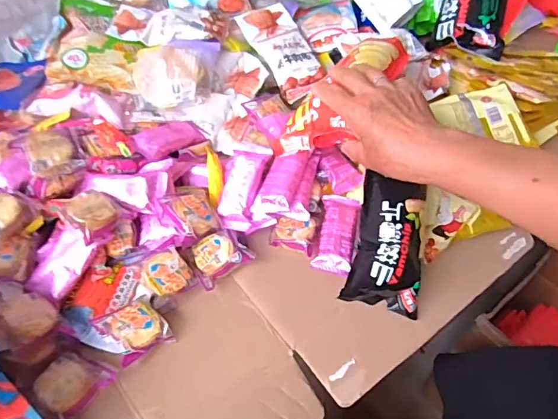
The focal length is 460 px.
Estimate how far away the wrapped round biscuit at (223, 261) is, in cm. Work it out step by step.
Endpoints: (198, 278), (245, 244)
Physical span ≈ 5.9 cm
Span in pixels = √((245 - 198)² + (278 - 244)²) = 58 px
Depth = focal length × physical span / span in pixels = 460 × 5.9 / 58 = 46.8 cm
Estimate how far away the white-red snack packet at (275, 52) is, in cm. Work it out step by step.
Endpoints: (251, 9), (306, 94)
Physical span ≈ 13.4 cm
Span in pixels = √((306 - 251)² + (94 - 9)²) = 101 px
Depth = focal length × physical span / span in pixels = 460 × 13.4 / 101 = 61.0 cm
